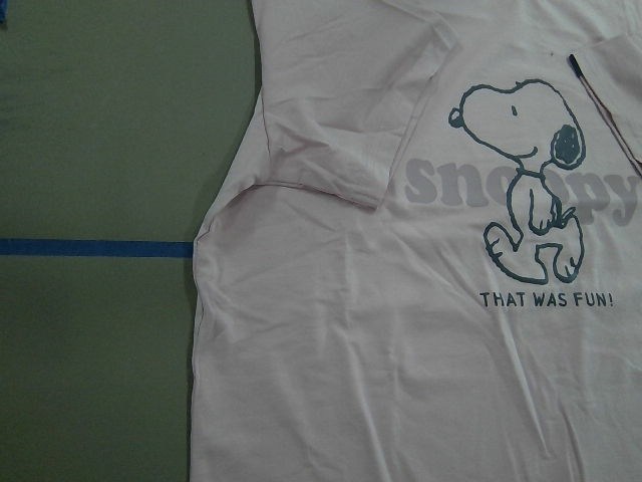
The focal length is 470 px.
Q: How far apart are pixel <308, 271> and pixel <61, 255> in real space, point to point?
A: about 14.9 cm
Q: Pixel <164, 64> — depth?
A: about 32.0 cm
Q: please estimate depth for pixel <61, 255>
A: about 27.7 cm
Q: Camera distance of pixel <262, 384>?
A: about 28.3 cm
Q: Tell me the distance from the viewpoint to pixel <451, 305>.
A: about 32.2 cm
Q: So is pixel <28, 47> further from the camera than 20 cm, would you say?
A: yes
